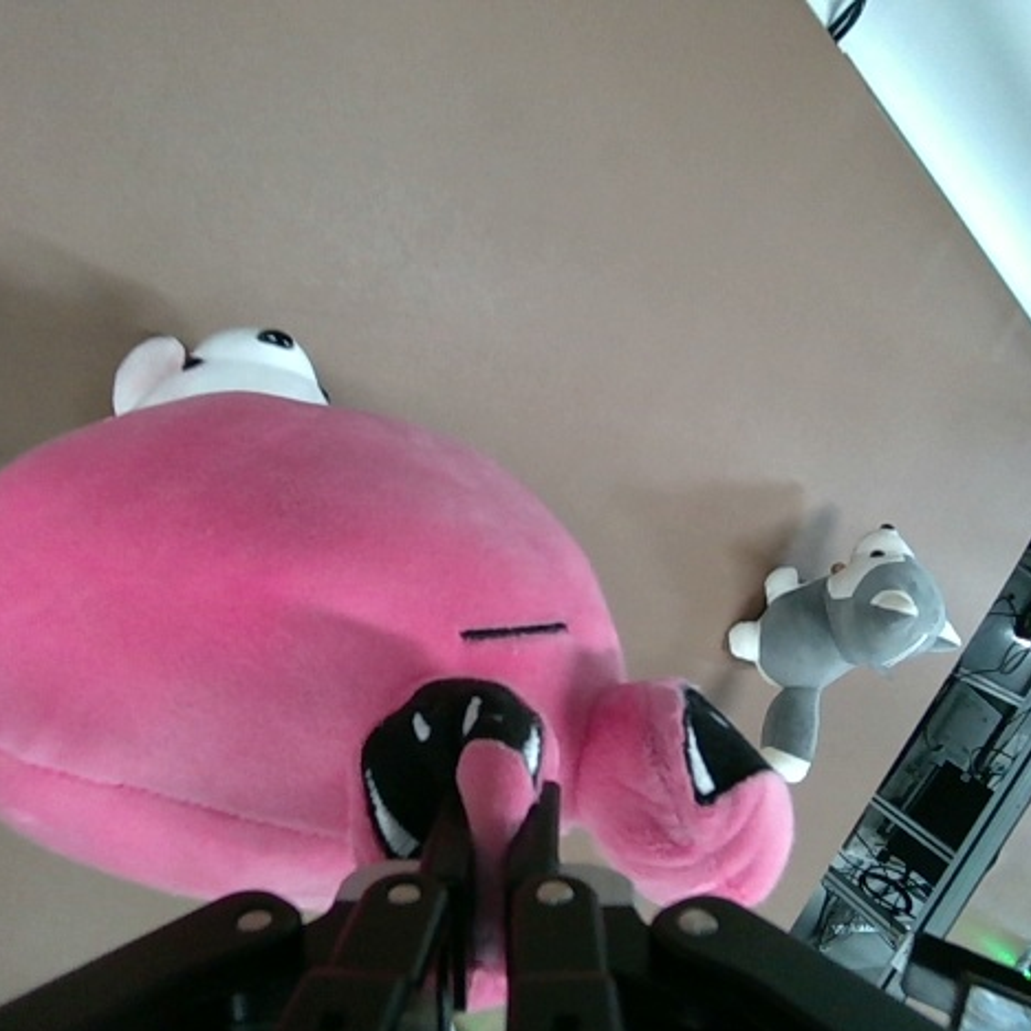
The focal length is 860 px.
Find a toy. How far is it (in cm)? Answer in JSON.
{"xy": [225, 628], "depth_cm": 17.7}
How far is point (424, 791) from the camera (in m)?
0.150
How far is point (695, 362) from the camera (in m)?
0.715
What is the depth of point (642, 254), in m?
0.641
